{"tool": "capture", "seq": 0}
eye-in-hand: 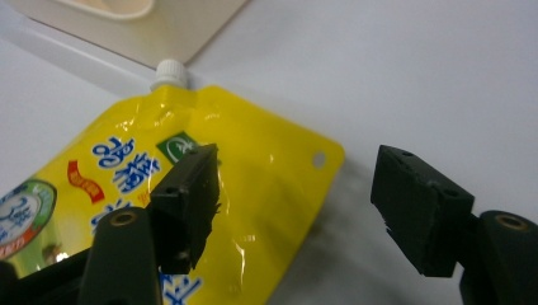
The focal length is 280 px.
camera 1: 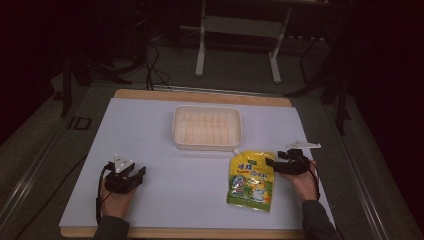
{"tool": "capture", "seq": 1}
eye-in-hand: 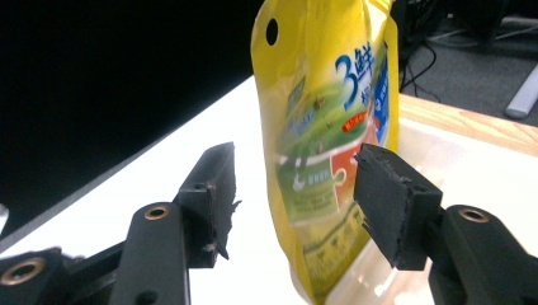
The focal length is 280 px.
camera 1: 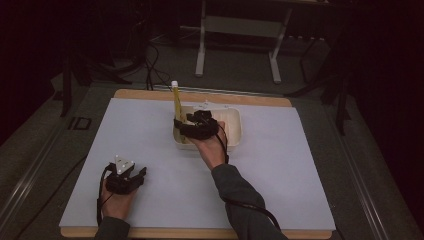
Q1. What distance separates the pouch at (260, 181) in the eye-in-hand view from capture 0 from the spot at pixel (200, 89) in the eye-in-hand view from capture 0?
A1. 7.8 cm

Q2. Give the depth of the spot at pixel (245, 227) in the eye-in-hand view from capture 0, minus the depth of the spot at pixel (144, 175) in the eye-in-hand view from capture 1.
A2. -23.9 cm

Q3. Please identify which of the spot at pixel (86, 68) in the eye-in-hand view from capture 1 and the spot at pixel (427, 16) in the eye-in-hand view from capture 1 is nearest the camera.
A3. The spot at pixel (86, 68) in the eye-in-hand view from capture 1

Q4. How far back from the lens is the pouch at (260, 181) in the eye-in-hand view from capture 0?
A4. 13.4 cm

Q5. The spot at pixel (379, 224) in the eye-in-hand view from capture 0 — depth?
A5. 13.0 cm

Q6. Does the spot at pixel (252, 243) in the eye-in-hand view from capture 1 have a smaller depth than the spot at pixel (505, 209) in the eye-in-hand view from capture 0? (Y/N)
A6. N

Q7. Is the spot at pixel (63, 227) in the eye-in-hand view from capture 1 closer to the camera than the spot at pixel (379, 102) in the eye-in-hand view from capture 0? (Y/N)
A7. N

